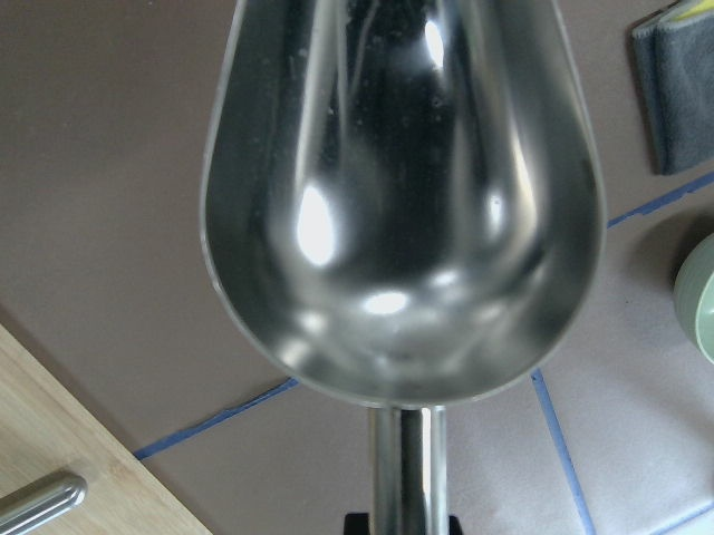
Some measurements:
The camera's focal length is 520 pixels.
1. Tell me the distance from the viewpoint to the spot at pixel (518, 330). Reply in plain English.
The distance between the lens and the spot at pixel (518, 330) is 13 centimeters.
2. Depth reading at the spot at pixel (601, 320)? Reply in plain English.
By my estimate, the spot at pixel (601, 320) is 46 centimeters from the camera.
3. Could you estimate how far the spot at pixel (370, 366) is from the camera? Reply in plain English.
The z-distance from the camera to the spot at pixel (370, 366) is 13 centimeters.
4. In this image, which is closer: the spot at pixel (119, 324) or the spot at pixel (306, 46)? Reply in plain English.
Out of the spot at pixel (119, 324) and the spot at pixel (306, 46), closest to the camera is the spot at pixel (306, 46).
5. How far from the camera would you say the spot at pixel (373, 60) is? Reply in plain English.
The spot at pixel (373, 60) appears at a camera distance of 15 centimeters.
